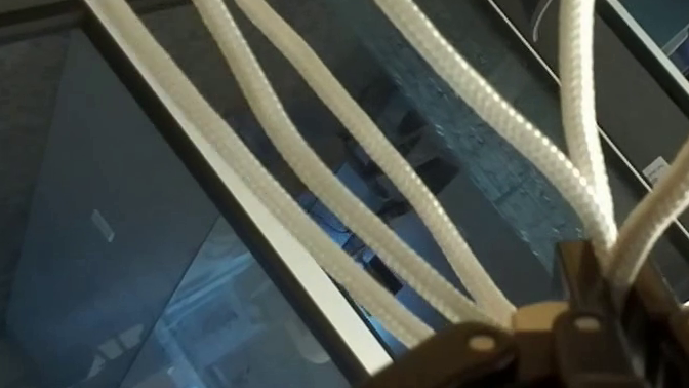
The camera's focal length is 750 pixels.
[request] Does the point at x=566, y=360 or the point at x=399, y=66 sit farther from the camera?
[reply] the point at x=399, y=66
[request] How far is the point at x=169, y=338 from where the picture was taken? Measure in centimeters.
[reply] 334 centimeters
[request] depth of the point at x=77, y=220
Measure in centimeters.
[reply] 333 centimeters
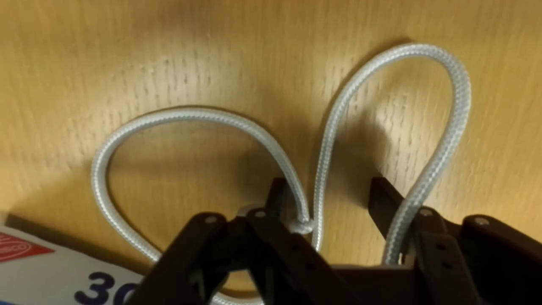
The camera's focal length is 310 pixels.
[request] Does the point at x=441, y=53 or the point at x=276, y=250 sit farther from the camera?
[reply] the point at x=441, y=53
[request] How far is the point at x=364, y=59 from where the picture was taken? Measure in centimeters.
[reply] 14 centimeters
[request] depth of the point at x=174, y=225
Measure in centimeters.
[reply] 18 centimeters
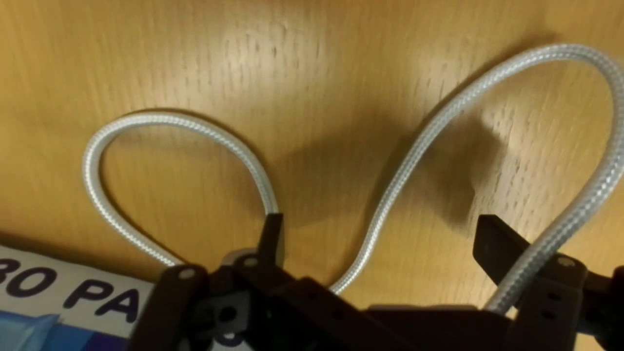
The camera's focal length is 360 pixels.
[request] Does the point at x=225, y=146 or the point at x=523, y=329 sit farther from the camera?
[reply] the point at x=225, y=146
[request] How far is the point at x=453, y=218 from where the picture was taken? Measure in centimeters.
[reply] 17 centimeters
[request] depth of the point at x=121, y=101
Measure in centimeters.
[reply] 16 centimeters
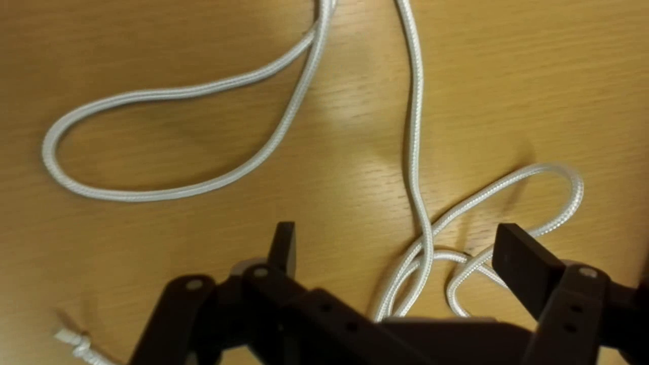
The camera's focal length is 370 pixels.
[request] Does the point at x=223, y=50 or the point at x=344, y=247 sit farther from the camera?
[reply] the point at x=344, y=247
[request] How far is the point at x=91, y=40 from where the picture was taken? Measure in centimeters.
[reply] 19 centimeters
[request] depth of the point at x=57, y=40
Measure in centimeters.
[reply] 19 centimeters
